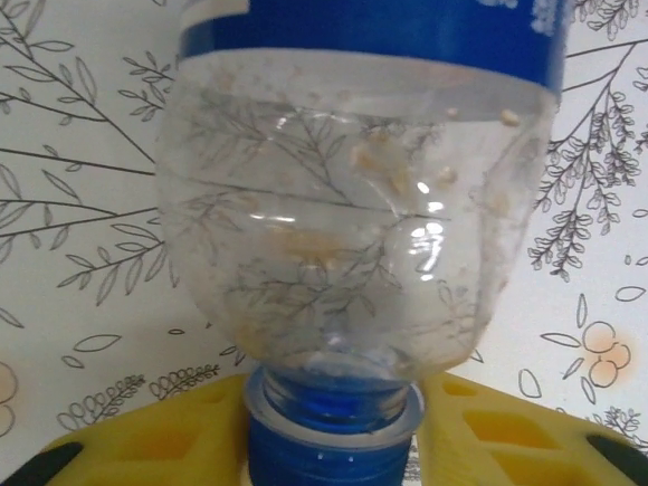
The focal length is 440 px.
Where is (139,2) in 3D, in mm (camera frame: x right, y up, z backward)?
(-39, 50, -90)

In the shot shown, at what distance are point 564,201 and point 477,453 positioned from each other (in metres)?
0.07

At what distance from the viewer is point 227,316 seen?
0.230 ft

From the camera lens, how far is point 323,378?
6.7cm

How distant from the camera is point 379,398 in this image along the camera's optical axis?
0.07 meters

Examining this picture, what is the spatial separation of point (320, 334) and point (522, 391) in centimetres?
7.2

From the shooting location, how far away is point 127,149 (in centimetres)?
9.1

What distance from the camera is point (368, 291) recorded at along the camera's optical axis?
6.5 cm

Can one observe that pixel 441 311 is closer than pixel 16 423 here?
Yes

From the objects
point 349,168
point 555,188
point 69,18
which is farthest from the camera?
point 555,188

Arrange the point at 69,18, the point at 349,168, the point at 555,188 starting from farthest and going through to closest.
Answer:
1. the point at 555,188
2. the point at 69,18
3. the point at 349,168

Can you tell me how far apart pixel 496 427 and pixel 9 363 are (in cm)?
9.6

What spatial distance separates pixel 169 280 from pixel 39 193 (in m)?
0.03

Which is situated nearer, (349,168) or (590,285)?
(349,168)

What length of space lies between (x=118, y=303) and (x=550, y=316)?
103 millimetres

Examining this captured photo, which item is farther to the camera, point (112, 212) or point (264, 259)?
point (112, 212)

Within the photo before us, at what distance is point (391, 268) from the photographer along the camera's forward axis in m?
0.06

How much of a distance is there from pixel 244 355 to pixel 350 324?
41 millimetres

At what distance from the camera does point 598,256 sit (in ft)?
0.37

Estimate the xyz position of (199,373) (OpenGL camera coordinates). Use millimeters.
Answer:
(-28, -29, -97)

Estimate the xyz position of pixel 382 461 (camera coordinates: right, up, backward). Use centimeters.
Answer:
(0.9, -3.5, -7.0)

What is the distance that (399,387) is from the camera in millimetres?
70

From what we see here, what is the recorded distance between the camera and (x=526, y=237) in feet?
0.35
